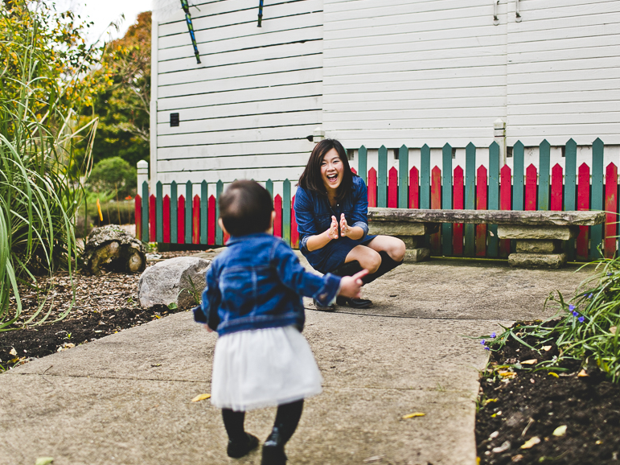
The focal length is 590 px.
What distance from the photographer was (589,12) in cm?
703

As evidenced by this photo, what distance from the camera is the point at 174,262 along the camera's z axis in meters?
4.72

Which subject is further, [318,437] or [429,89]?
[429,89]

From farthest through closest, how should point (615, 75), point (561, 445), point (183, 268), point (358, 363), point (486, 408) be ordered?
point (615, 75) > point (183, 268) > point (358, 363) > point (486, 408) > point (561, 445)

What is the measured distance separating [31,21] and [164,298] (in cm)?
389

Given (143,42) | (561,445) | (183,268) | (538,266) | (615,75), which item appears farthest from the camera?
(143,42)

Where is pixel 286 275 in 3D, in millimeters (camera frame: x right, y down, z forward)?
(-74, 137, 1897)

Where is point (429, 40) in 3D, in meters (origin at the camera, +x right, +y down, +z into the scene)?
(1.59, -2.55, 7.87)

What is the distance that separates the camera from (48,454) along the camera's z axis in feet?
6.98

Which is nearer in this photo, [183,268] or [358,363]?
[358,363]

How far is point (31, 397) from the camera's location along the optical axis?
8.76ft

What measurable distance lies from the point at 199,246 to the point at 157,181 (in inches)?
61.5

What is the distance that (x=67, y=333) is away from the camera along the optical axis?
3873 millimetres

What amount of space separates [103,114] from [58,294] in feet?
70.5

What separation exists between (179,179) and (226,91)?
166cm

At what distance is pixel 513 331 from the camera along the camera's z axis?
3.14 metres

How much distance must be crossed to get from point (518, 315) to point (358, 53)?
555 centimetres

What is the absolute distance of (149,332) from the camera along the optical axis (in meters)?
3.75

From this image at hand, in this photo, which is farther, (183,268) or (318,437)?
(183,268)

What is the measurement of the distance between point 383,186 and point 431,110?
1.64 metres

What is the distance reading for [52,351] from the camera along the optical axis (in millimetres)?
3573

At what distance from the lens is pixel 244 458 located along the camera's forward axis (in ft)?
6.67

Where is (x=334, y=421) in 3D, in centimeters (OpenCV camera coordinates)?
(10, 72, 226)
